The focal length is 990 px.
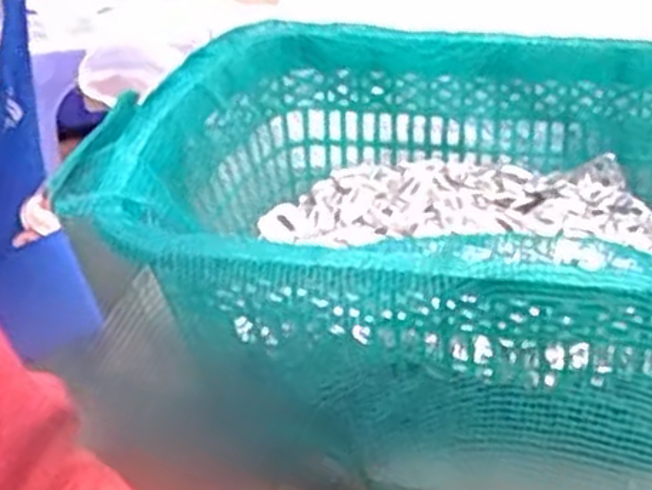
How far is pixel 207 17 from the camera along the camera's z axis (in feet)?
4.01

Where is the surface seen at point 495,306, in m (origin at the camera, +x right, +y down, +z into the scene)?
(0.097, 0.035, 0.558)

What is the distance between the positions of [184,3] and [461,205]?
583 millimetres

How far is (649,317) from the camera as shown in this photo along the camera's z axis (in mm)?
534

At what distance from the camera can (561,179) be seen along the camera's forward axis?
0.80m

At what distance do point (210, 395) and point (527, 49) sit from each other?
0.38 meters

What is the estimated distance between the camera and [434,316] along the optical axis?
580 millimetres

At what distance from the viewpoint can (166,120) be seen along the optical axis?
0.72m

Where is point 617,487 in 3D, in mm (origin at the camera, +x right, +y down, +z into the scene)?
(184, 154, 607)

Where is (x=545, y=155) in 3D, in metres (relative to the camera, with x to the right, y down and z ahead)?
(0.188, -0.077, 0.828)

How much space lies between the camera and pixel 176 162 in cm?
71.1

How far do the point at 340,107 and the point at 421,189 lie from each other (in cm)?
10.4

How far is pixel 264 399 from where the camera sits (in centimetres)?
64.6

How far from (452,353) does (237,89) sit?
11.98 inches

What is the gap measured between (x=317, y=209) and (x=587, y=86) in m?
0.24

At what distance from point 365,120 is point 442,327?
0.30 metres

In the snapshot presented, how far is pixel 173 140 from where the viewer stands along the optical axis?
0.72m

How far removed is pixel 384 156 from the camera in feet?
2.80
